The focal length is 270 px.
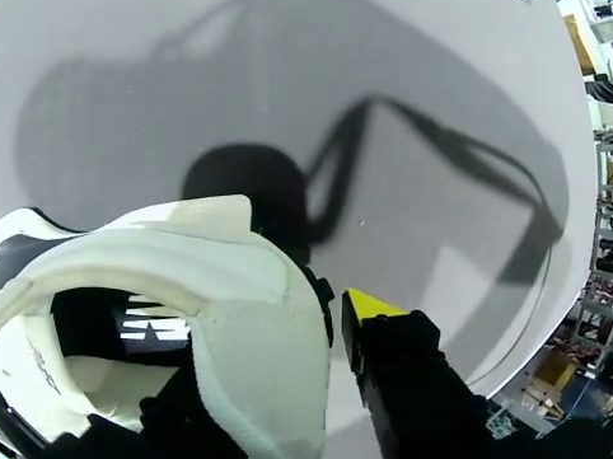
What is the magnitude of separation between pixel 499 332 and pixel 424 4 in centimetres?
36.3

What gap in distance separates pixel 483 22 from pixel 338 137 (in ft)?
0.748

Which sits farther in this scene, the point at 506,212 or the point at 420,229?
the point at 506,212

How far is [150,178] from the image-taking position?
0.132m

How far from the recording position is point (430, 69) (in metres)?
0.164

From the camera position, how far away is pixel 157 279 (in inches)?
2.75

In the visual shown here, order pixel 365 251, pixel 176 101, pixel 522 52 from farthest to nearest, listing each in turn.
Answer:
pixel 522 52, pixel 365 251, pixel 176 101

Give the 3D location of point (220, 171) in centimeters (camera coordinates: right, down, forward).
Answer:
(-4.8, -3.1, 14.2)

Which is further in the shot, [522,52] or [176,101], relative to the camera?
[522,52]

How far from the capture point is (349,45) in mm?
145

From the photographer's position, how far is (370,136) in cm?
16.1

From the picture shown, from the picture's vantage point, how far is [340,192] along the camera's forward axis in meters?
0.162

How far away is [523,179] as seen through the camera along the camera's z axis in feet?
0.710

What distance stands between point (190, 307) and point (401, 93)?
177 millimetres

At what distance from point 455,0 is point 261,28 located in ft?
0.662

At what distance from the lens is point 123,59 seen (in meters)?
0.111

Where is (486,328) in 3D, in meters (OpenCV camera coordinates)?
(0.198, 0.119, 0.240)

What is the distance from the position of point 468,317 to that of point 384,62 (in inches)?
9.46

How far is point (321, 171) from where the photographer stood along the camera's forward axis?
0.156 meters

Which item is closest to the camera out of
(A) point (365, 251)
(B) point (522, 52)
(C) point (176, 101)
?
(C) point (176, 101)

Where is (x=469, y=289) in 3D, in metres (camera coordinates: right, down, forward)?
(0.150, 0.061, 0.215)

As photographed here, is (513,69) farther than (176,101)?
Yes

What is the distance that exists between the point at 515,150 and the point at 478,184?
78 millimetres
